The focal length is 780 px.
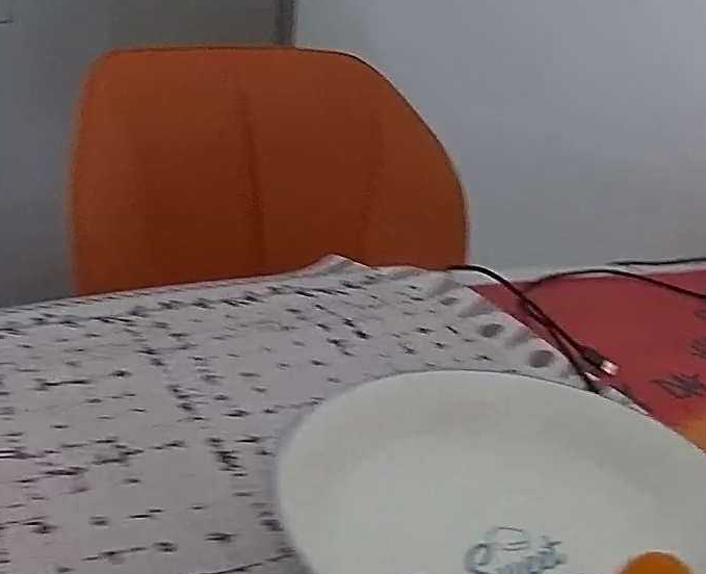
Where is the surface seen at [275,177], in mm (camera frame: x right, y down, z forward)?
(-85, -123, 859)

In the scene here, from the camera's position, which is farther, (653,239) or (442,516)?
(653,239)

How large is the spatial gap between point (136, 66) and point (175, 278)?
226 mm

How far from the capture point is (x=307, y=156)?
873 mm

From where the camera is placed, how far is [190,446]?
13.71 inches

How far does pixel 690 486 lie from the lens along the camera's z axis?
0.320 meters

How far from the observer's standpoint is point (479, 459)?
35.1 cm

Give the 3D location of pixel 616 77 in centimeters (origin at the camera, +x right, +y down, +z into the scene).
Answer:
(37.8, -30.5, 103.7)

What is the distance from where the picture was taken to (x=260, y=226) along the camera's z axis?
85.2 centimetres

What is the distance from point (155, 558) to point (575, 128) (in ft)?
3.287

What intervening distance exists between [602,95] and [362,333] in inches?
29.44

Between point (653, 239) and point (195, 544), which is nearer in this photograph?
point (195, 544)

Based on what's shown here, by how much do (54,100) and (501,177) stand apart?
3.114ft

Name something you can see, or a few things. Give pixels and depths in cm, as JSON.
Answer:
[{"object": "orange chair", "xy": [257, 184], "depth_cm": 84.9}, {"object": "white plate", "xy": [454, 465], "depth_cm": 34.5}]

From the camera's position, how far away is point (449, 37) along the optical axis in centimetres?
133.4

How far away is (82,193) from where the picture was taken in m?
0.665

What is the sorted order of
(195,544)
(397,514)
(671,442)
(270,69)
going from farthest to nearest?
(270,69), (671,442), (397,514), (195,544)

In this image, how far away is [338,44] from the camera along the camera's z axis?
1.643m
